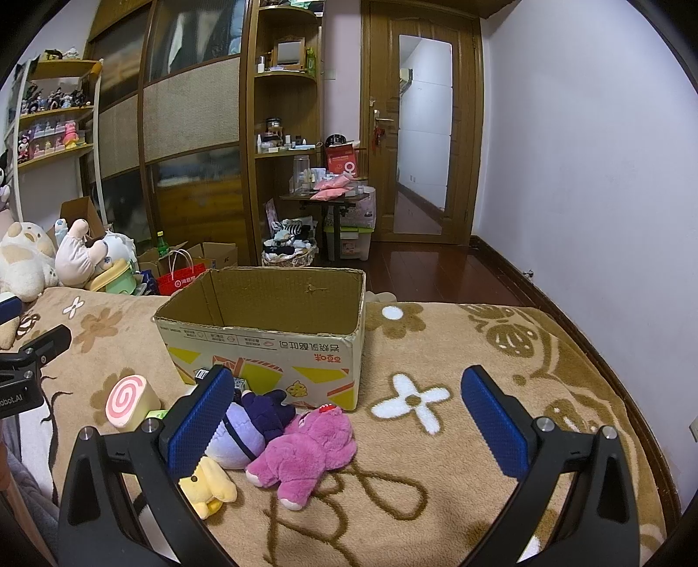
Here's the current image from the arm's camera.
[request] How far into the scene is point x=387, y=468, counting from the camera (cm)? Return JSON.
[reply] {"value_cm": 22.3}
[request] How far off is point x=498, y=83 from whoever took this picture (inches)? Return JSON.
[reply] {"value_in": 49.8}
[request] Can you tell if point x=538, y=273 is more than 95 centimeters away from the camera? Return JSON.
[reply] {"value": true}
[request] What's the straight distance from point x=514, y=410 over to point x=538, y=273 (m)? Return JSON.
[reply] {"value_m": 1.587}
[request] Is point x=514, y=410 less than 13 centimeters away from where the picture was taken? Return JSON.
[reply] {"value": true}
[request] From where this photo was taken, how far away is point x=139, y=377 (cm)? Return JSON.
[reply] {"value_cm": 24.8}
